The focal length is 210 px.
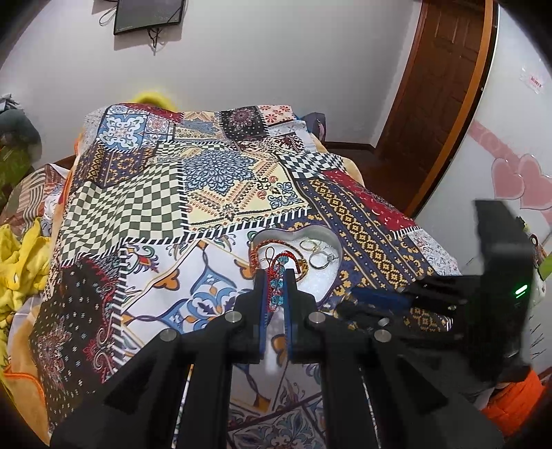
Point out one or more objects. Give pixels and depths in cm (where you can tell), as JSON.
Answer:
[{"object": "brown door", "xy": [442, 93]}, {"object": "patchwork bedspread", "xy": [207, 193], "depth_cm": 28.7}]

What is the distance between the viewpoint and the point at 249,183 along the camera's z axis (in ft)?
1.017

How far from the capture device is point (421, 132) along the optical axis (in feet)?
4.684

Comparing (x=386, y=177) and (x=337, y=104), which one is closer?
(x=337, y=104)

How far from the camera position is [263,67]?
44.48 inches

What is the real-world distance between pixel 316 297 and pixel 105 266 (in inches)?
9.16

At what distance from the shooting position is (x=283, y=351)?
0.167 m

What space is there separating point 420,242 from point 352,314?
224 mm

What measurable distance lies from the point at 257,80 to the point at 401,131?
4.542ft

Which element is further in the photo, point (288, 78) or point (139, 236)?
point (288, 78)

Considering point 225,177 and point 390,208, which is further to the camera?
point 390,208

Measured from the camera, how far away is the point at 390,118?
171.5 cm

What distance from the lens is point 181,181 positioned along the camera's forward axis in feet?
0.959

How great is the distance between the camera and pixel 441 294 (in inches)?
5.22

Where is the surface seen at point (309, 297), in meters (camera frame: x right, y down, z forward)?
(0.016, 0.035, 0.095)

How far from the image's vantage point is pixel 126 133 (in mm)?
407

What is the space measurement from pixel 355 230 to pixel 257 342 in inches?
9.81

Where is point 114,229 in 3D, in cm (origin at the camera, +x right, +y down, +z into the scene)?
(-21.3, 0.9, 21.7)
